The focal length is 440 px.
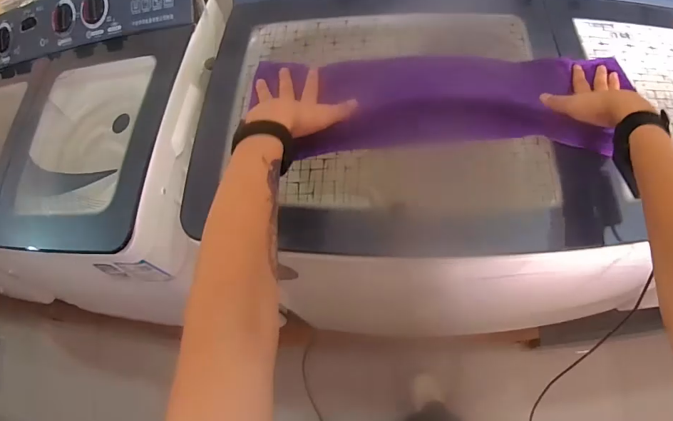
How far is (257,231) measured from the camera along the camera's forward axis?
0.34 metres

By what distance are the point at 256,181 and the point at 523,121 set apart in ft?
1.10

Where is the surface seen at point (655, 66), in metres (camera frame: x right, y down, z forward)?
(0.470, -0.219, 0.503)

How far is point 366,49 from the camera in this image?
584 mm

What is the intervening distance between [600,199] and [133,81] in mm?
743

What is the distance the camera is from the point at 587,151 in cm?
47.7

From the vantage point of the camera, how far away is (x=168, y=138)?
0.63 metres

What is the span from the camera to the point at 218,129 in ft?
1.89

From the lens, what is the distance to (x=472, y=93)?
515 mm

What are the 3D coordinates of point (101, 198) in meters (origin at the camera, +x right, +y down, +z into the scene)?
(-0.352, -0.014, 0.582)

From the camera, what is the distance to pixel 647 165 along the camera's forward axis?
31.5 centimetres

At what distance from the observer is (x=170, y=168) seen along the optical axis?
2.106ft

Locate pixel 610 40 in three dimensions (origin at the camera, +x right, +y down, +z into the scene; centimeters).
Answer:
(40.5, -26.1, 53.1)

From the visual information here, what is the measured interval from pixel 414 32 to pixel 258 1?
0.27m

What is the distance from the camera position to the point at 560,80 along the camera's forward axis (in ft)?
1.65

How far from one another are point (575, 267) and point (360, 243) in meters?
0.43
